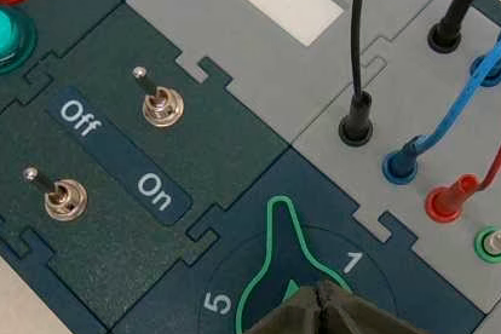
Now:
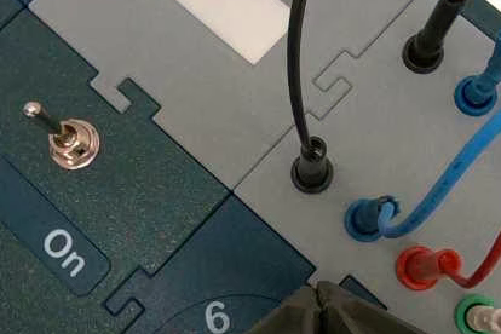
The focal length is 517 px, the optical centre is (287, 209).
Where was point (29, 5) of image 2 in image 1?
[126, 0]
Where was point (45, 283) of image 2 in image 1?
[139, 216]
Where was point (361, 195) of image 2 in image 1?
[396, 147]
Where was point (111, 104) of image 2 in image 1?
[193, 77]
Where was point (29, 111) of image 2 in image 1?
[137, 74]
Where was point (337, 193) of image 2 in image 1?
[376, 146]
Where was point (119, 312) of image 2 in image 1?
[199, 239]
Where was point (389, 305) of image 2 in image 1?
[420, 235]
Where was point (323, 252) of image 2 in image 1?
[365, 192]
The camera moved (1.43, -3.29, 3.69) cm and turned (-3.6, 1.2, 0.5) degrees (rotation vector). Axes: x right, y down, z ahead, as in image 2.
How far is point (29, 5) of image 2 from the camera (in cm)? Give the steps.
In image 1: (126, 0)
Lens distortion: small
Without the rotation = (126, 0) rotated by (3.6, -1.2, -0.5) degrees = (107, -39)
Parallax in x = 107 - 29 = 78 px
Pixels from centre = 107 - 287 = -180 px
Depth = (focal length * move right - pixels from centre * move ahead) / parallax = (517 * 1.43 - (-180) * 3.69) / 78 = (739.31 - (-664.2)) / 78 = 1403.51 / 78 = 18.0 cm
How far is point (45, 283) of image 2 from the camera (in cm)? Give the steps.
In image 1: (139, 216)
Lens distortion: small
Without the rotation = (139, 216) rotated by (3.6, -1.2, -0.5) degrees = (127, 185)
Parallax in y = 185 - 283 = -98 px
Pixels from centre = 185 - 209 = -24 px
Depth = (focal length * move down - pixels from centre * move ahead) / parallax = (517 * (-3.29) - (-24) * 3.69) / (-98) = (-1700.93 - (-88.56)) / (-98) = -1612.37 / (-98) = 16.5 cm
